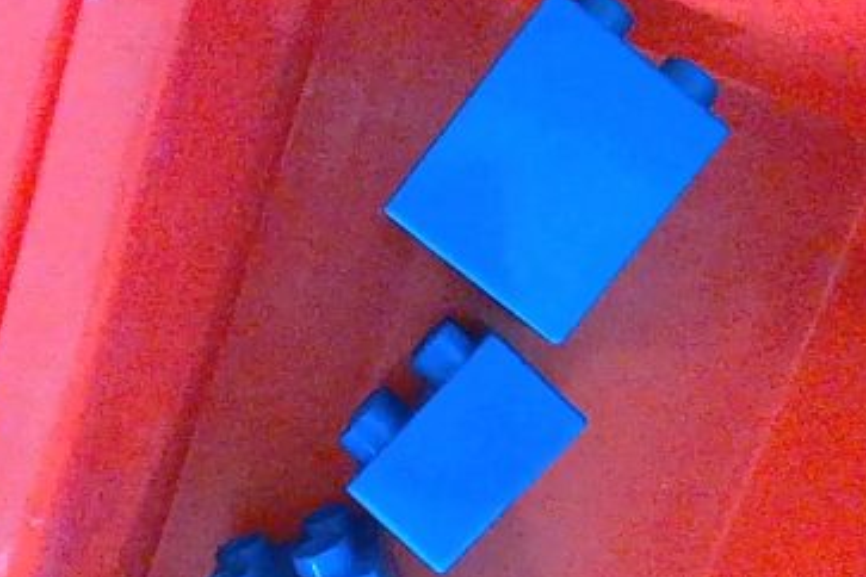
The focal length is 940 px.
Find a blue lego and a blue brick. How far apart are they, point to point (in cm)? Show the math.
Blue lego: at (571, 149), depth ~ 12.9 cm
Blue brick: at (449, 461), depth ~ 13.6 cm
Gap in the image plane ~ 4.7 cm
Depth gap = 13.6 - 12.9 = 0.7 cm
Total distance = sqrt(gap in the image plane**2 + depth gap**2) = sqrt(4.7**2 + 0.7**2) = 4.8 cm
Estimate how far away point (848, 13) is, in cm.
11.3
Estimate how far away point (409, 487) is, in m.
0.136
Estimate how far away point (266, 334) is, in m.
0.165
